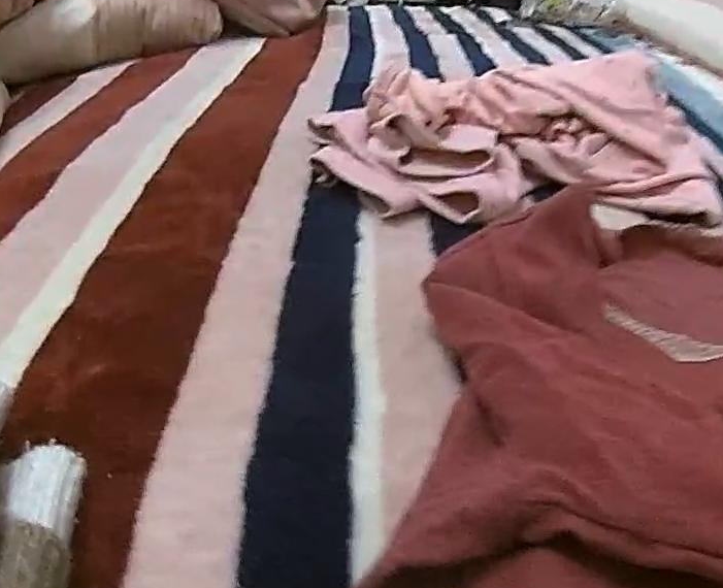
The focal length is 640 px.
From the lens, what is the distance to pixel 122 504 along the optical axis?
0.588 ft

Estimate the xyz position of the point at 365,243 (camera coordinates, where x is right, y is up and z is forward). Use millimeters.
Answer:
(2, 26, 325)

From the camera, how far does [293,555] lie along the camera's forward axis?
0.543 ft

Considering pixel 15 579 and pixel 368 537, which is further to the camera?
pixel 368 537

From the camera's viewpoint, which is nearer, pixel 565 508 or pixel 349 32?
pixel 565 508

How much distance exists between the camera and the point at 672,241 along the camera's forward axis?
31.9cm

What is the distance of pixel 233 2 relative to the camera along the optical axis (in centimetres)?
78.0

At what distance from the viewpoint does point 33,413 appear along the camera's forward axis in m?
0.22

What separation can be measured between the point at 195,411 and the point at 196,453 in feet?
0.07

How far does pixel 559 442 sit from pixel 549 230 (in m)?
0.12

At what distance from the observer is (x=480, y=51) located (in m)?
0.77

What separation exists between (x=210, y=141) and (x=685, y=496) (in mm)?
412

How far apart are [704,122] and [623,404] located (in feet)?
1.74

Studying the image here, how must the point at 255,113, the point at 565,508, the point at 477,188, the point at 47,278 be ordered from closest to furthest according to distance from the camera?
1. the point at 565,508
2. the point at 47,278
3. the point at 477,188
4. the point at 255,113

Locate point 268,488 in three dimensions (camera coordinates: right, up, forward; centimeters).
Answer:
(-2.9, -5.9, 18.7)

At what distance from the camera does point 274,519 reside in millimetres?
176

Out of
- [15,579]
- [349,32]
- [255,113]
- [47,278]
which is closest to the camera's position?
[15,579]

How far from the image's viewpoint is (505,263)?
0.830 ft

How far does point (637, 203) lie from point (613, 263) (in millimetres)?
96

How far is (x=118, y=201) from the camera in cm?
38.0

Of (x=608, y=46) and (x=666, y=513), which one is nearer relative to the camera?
(x=666, y=513)

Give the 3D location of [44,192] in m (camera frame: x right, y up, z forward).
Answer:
(-0.219, 0.082, 0.402)

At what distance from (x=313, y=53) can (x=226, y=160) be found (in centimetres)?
36.3
